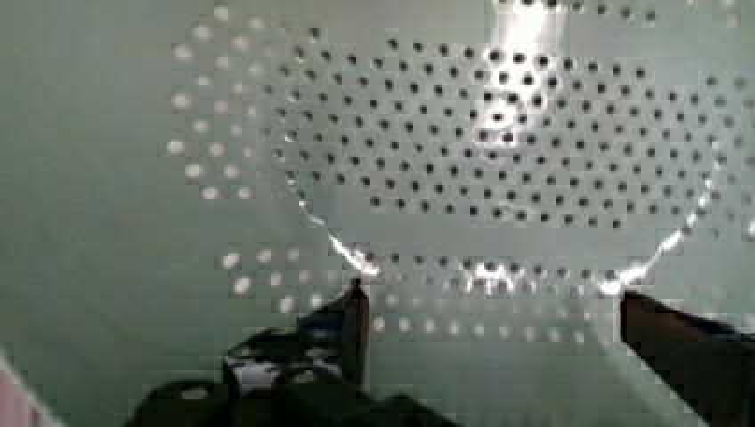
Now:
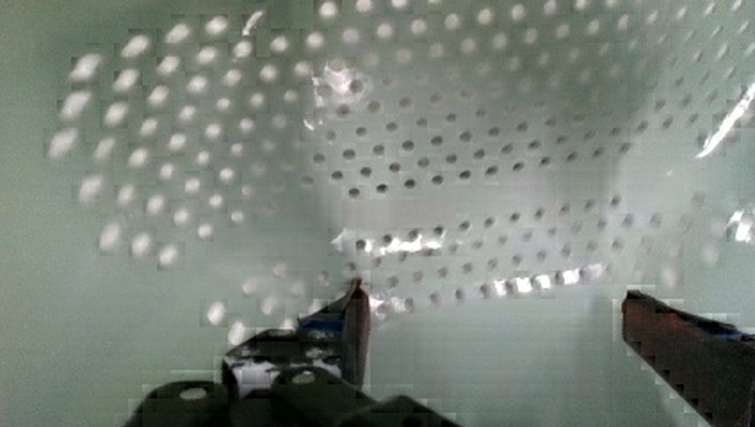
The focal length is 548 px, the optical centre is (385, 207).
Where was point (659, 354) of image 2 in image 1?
on the gripper
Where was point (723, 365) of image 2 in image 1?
on the gripper
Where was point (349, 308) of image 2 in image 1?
on the gripper
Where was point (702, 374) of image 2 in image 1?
on the gripper
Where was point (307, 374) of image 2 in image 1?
on the gripper
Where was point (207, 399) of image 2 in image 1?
on the gripper
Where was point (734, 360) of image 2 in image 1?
on the gripper
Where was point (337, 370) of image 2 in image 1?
on the gripper
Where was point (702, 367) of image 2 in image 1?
on the gripper
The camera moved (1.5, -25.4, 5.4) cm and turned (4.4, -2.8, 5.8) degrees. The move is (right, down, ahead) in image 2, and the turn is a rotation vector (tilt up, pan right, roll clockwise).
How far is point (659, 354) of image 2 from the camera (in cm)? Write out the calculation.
Same point in image 1: it moves with the camera, so can't triangulate
Depth by eye ≈ 14.9 cm
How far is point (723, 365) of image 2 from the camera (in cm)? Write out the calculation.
Same point in image 1: it moves with the camera, so can't triangulate
Depth by eye ≈ 12.3 cm
